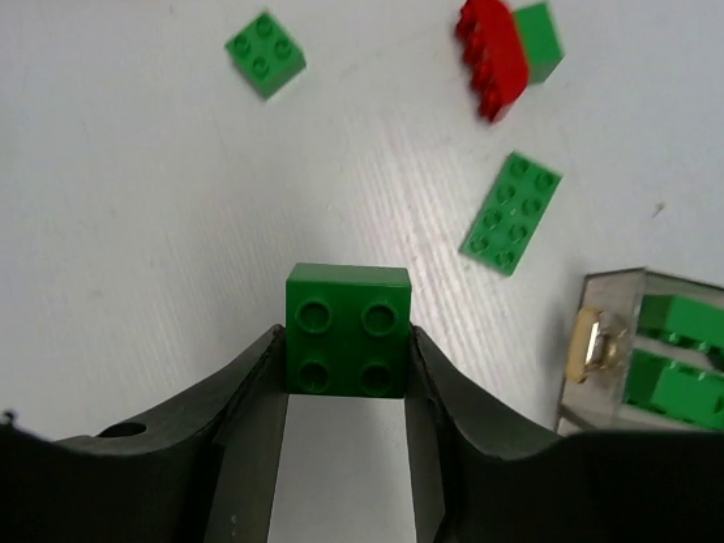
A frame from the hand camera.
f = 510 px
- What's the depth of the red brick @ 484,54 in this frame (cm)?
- About 27.0 cm from the camera.
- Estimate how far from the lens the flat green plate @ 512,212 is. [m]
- Roughly 0.282 m.
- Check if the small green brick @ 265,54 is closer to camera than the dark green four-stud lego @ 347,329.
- no
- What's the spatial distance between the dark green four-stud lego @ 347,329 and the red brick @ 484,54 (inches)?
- Looks like 8.0 in.
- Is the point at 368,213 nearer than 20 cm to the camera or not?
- no
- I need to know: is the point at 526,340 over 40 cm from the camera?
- no
